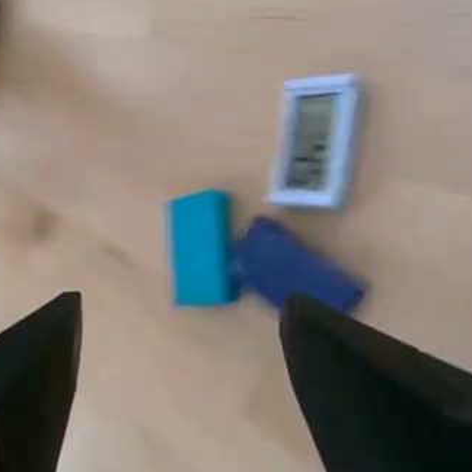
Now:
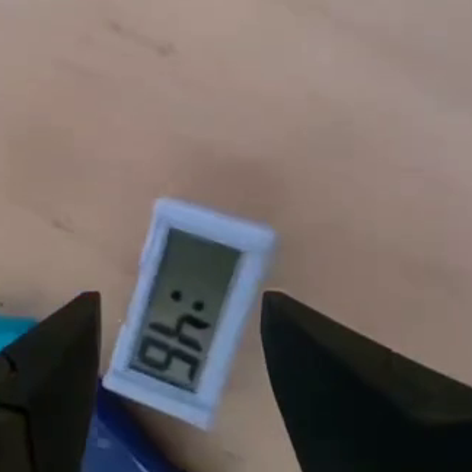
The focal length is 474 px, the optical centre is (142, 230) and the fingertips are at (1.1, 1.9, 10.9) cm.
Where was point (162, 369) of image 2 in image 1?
[304, 184]
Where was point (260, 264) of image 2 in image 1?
[350, 97]
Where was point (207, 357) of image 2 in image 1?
[329, 165]
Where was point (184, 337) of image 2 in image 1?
[315, 159]
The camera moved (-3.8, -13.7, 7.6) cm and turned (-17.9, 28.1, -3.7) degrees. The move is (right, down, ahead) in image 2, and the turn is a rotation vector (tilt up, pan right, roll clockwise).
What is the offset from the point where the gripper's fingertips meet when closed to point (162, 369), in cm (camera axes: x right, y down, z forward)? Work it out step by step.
Match in image 1: (304, 184)
Lens distortion: small
Corrected for the turn = (304, 184) rotated by (17.9, -28.1, 3.7) degrees = (74, 31)
Parallax in y = 31 - 369 = -338 px
Pixels from centre = 31 - 230 = -199 px
Depth = (focal length × move down - pixels from centre × move ahead) / parallax = (474 × (-13.7) - (-199) × 7.6) / (-338) = (-6493.8 - (-1512.4)) / (-338) = -4981.4 / (-338) = 14.7 cm
Right of the camera = (x - centre x) × depth / focal length = (162 - 142) × 14.7 / 474 = 0.6 cm
Down from the camera = (y - centre y) × depth / focal length = (369 - 230) × 14.7 / 474 = 4.3 cm
From the fingertips = (right, down, depth) - fingertips = (0.6, 4.3, 14.7) - (1.1, 1.9, 10.9) = (-0.5, 2.4, 3.8) cm
Would closing now pinch that exact spot? no
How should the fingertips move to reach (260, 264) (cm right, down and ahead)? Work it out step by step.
Match in image 1: (350, 97)
Lens distortion: small
Corrected for the turn = (350, 97) rotated by (17.9, -28.1, 3.7) degrees = (128, -56)
Parallax in y = -56 - 264 = -320 px
Pixels from centre = -56 - 230 = -286 px
Depth = (focal length × move down - pixels from centre × move ahead) / parallax = (474 × (-13.7) - (-286) × 7.6) / (-320) = (-6493.8 - (-2173.6)) / (-320) = -4320.2 / (-320) = 13.5 cm
Right of the camera = (x - centre x) × depth / focal length = (260 - 142) × 13.5 / 474 = 3.4 cm
Down from the camera = (y - centre y) × depth / focal length = (264 - 230) × 13.5 / 474 = 1.0 cm
From the fingertips = (right, down, depth) - fingertips = (3.4, 1.0, 13.5) - (1.1, 1.9, 10.9) = (2.3, -0.9, 2.6) cm
Would closing now pinch that exact spot? no
